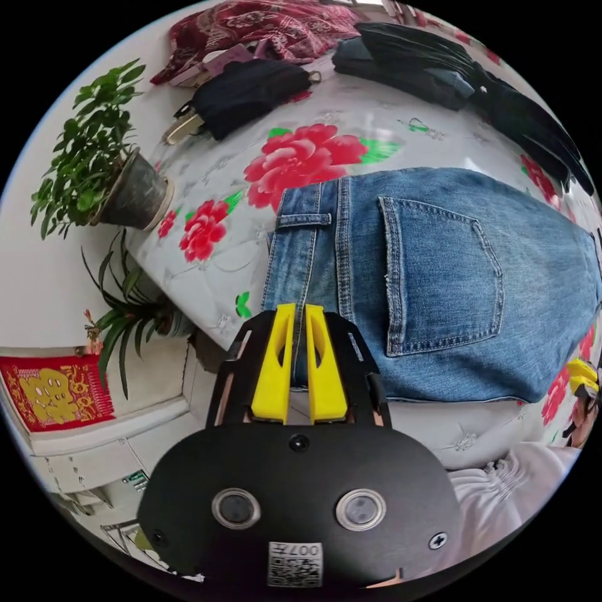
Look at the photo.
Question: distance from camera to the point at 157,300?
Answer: 68.8 centimeters.

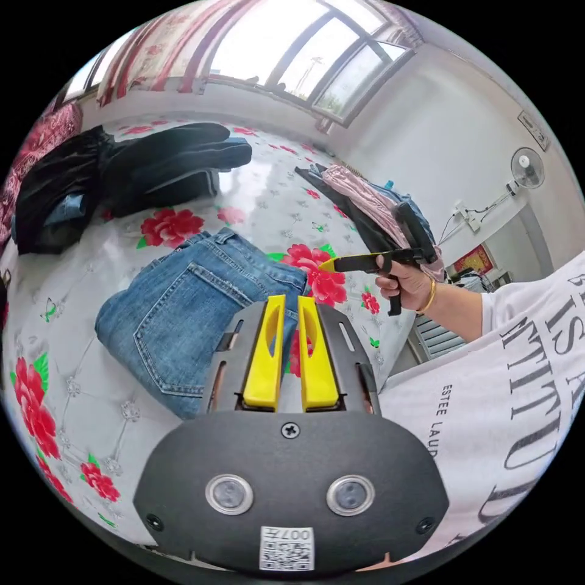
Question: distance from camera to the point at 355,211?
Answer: 67.9 centimeters.

